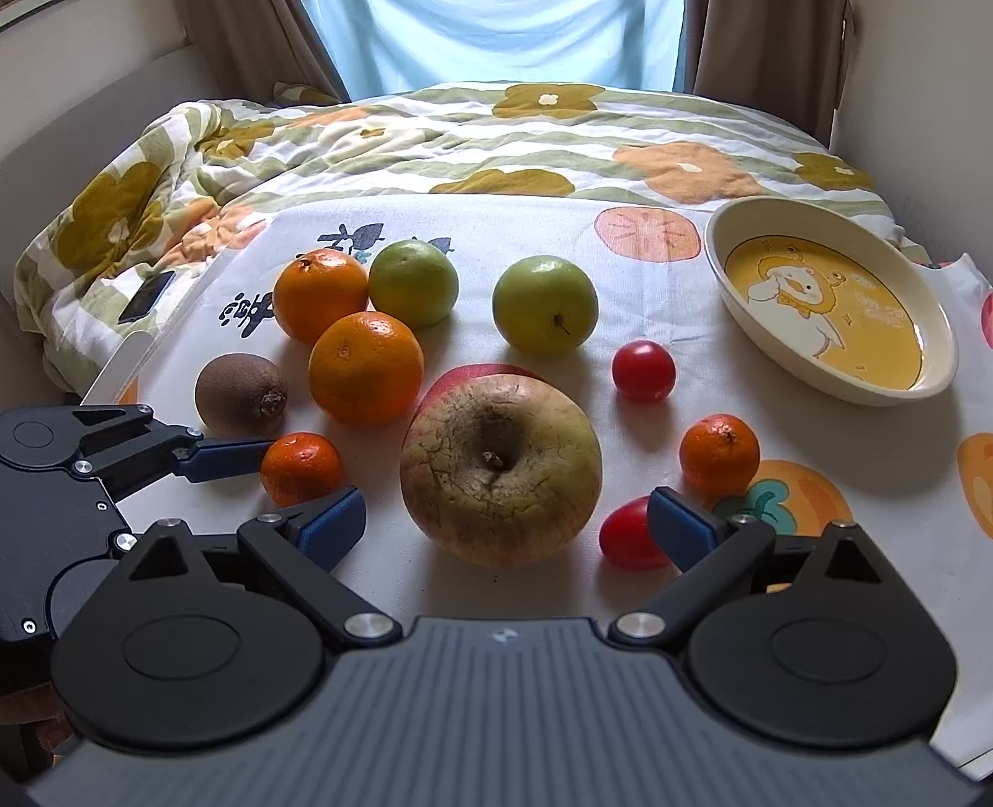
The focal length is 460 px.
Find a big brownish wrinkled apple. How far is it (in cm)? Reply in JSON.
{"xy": [501, 466], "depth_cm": 15.1}
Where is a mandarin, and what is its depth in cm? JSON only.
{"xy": [367, 362], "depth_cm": 19.9}
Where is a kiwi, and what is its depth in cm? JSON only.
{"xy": [239, 393], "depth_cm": 20.5}
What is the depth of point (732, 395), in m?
0.222
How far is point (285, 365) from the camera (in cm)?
25.9
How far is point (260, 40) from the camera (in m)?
1.145
